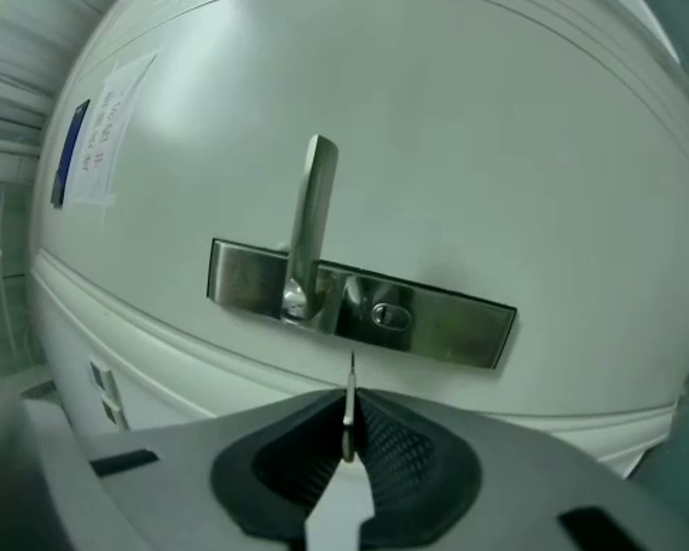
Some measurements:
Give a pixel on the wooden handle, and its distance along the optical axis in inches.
Not in the image.
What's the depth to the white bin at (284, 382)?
Can't see any white bin.
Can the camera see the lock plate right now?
Yes.
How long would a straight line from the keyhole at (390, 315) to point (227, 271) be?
Roughly 6.7 inches.
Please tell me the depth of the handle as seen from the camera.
Roughly 5.3 inches.
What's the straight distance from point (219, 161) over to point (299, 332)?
Roughly 8.3 inches.
